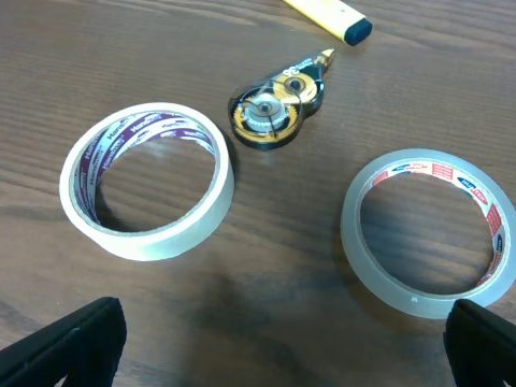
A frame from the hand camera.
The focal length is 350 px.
How far must you still advance to be level with the correction-tape dispenser at (274, 102)? [cm] Roughly is fine. -> around 15 centimetres
how far left right up down to get on the correction-tape dispenser at (274, 102)
[cm] Roughly is fine. -> left: 0 centimetres, up: 3 centimetres
